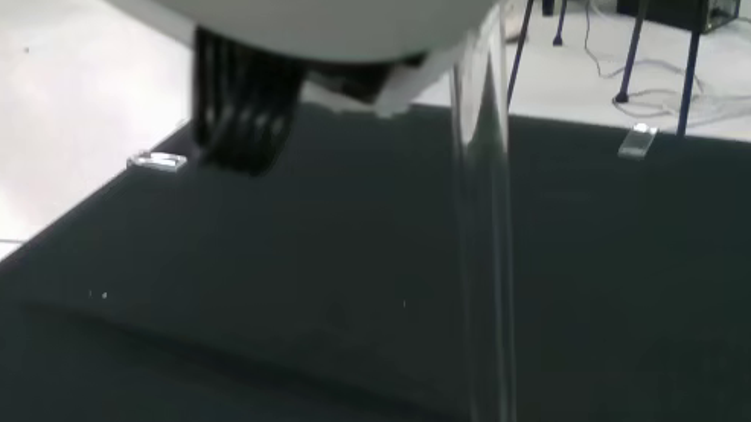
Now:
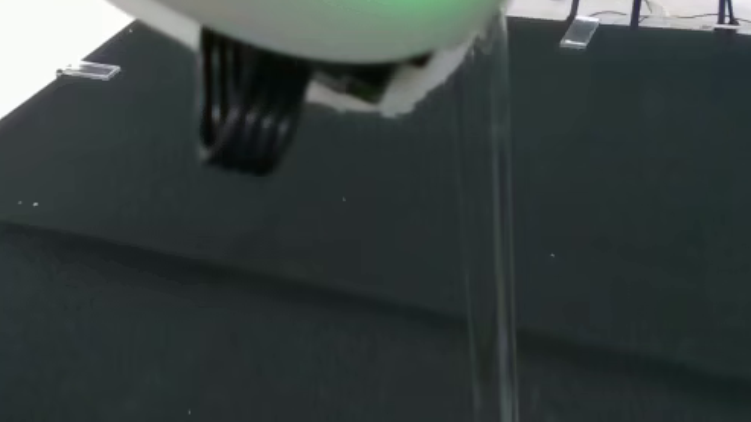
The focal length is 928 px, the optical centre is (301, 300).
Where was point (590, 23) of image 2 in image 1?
[648, 134]
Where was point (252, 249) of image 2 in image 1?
[313, 351]
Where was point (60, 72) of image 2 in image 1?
[130, 161]
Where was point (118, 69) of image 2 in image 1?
[184, 160]
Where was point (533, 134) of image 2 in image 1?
[592, 244]
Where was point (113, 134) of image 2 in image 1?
[180, 227]
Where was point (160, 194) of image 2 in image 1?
[225, 290]
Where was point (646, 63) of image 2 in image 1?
[705, 175]
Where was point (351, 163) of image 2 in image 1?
[411, 266]
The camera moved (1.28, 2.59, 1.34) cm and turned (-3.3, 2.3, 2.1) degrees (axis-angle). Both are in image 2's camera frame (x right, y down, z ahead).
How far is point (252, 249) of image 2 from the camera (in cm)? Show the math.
In image 1: (313, 351)
Lens distortion: small
Corrected for the turn = (313, 351) rotated by (3.3, -2.3, -2.1) degrees = (277, 298)
Parallax in y = 298 − 249 = 49 px
Pixels from centre = 298 − 300 = -2 px
Depth = (focal length × move down − pixels from centre × move ahead) ÷ parallax = (928 × 2.59 − (-2) × 1.34) ÷ 49 = (2403.52 − (-2.68)) ÷ 49 = 2406.2 ÷ 49 = 49.1 cm
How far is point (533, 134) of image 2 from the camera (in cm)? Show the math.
In image 1: (592, 244)
Lens distortion: small
Corrected for the turn = (592, 244) rotated by (3.3, -2.3, -2.1) degrees = (550, 181)
Parallax in y = 181 − 134 = 47 px
Pixels from centre = 181 − 300 = -119 px
Depth = (focal length × move down − pixels from centre × move ahead) ÷ parallax = (928 × 2.59 − (-119) × 1.34) ÷ 47 = (2403.52 − (-159.46)) ÷ 47 = 2562.98 ÷ 47 = 54.5 cm
